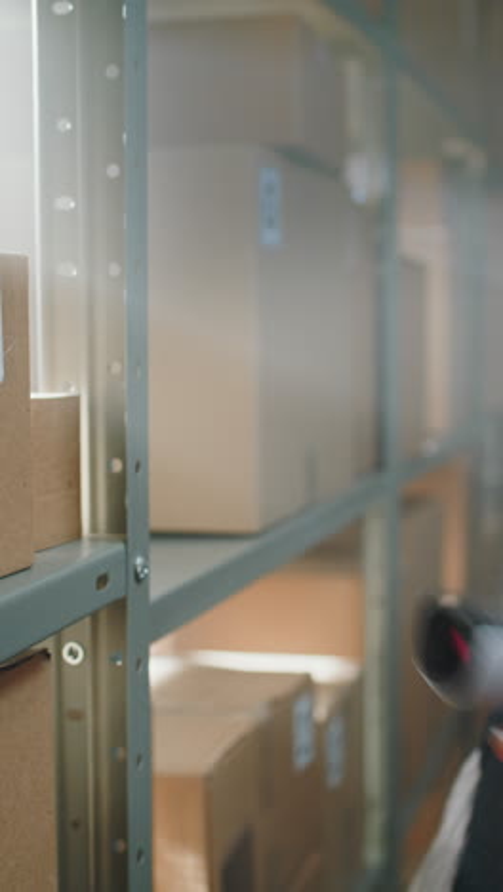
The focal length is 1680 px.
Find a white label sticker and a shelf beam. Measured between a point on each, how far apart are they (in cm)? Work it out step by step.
White label sticker: pixel (271, 206), depth ≈ 215.8 cm
Shelf beam: pixel (239, 557), depth ≈ 199.6 cm
Difference across the image ≈ 44.1 cm
Depth difference = 215.8 - 199.6 = 16.2 cm
Straight-line distance = √(difference across the image² + depth difference²) = √(44.1² + 16.2²) = 47.0 cm
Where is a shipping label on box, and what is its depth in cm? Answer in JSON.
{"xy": [334, 751], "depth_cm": 249.0}
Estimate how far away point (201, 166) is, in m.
2.123
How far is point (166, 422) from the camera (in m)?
2.140
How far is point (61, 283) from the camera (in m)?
1.669
